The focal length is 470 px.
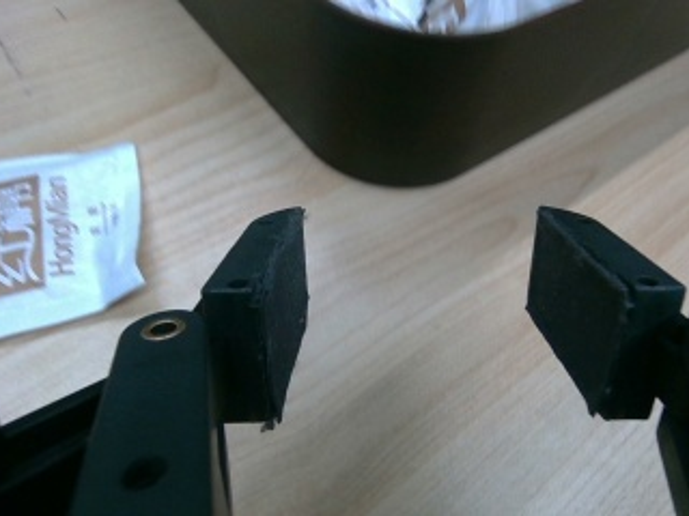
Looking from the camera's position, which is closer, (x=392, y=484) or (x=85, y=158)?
(x=392, y=484)

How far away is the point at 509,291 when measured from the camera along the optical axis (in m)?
0.154

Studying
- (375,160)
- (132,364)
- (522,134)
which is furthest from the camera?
(522,134)

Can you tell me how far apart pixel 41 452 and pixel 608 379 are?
0.087 meters

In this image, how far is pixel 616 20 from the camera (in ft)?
0.514

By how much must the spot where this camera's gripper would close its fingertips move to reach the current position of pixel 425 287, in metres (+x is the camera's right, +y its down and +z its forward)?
(0.012, 0.014, 0.046)

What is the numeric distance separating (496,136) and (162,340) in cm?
14.1

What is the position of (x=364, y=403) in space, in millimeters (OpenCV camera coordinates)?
(6, 42, 133)

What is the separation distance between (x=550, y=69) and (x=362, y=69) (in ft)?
0.231

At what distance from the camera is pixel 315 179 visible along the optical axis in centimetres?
17.4

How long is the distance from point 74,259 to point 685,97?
0.889 ft

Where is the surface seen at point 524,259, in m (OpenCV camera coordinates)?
(0.064, 0.000, 0.161)

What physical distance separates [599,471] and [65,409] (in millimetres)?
130

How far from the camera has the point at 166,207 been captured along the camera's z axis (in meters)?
0.165

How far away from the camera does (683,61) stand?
9.08 inches

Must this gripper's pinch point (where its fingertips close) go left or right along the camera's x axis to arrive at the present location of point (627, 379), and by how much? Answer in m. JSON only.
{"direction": "right", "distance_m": 0.032}

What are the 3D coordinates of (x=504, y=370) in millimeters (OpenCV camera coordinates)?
(49, 35, 140)

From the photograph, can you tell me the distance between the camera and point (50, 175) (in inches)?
6.59

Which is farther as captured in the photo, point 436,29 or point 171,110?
point 171,110

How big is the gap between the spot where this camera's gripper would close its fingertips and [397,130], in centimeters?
5.4

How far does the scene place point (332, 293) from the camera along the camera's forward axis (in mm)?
150

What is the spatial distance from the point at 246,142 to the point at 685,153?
0.189 metres

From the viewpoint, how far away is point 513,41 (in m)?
0.130

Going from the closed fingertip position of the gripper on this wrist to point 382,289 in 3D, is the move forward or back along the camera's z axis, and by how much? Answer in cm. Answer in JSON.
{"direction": "forward", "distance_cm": 4.5}

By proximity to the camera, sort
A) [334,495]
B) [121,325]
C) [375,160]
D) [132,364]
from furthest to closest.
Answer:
[375,160] > [121,325] > [334,495] > [132,364]

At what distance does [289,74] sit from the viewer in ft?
0.537

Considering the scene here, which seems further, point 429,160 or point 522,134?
point 522,134
